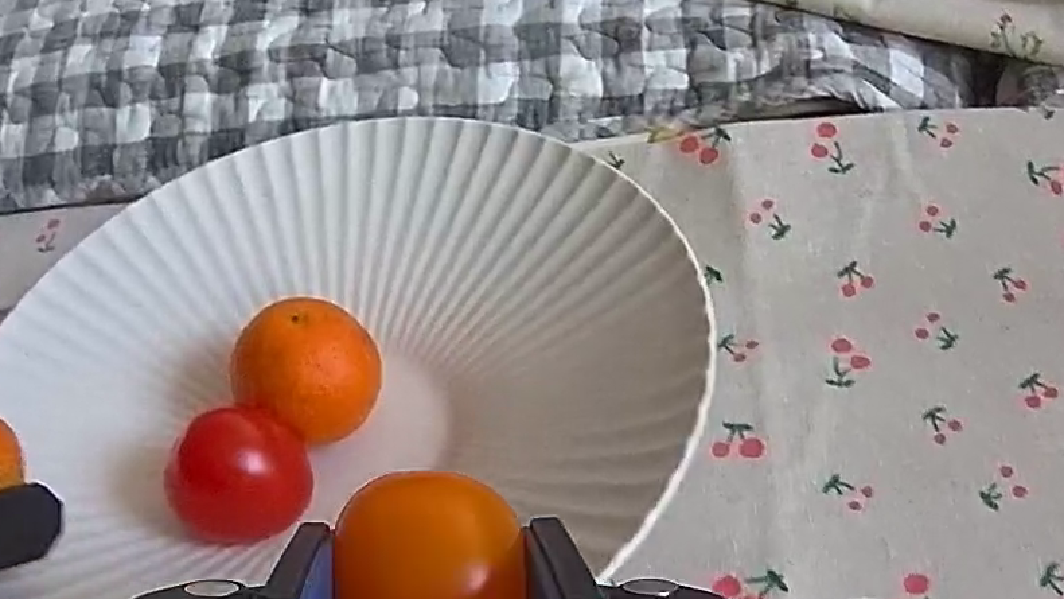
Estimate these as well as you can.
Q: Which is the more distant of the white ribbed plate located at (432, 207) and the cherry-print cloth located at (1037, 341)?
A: That's the white ribbed plate.
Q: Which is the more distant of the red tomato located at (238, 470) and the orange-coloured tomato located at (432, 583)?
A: That's the red tomato.
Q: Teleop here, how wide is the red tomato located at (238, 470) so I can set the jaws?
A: About 3.9cm, judging by the image.
